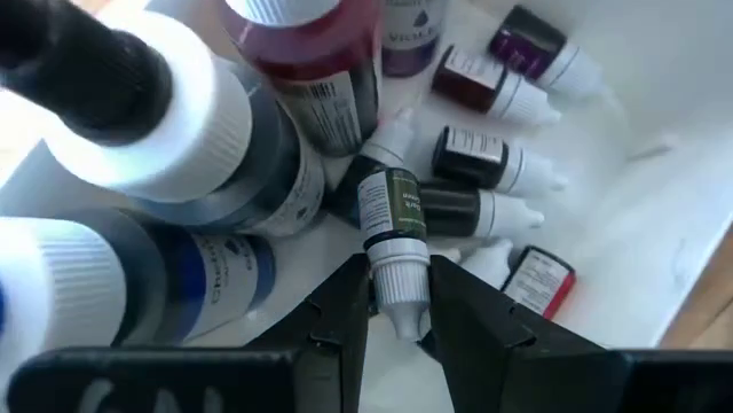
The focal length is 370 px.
Estimate depth: the point at (399, 149). Answer in centimeters.
13.5 centimetres.
At what distance from the camera does the point at (245, 252) appear, in centimeters?
11.1 centimetres.
Compared with the point at (420, 296), is the point at (584, 191) farther from the camera?
Yes.
Checking: how far is the point at (383, 255) from my camera right now, in centimeters?
10.1 centimetres.
Along the viewing direction, how far away is the point at (135, 182), in centimeters?
5.7 centimetres.
The point at (573, 96) — depth, in centimeters?
14.3 centimetres.
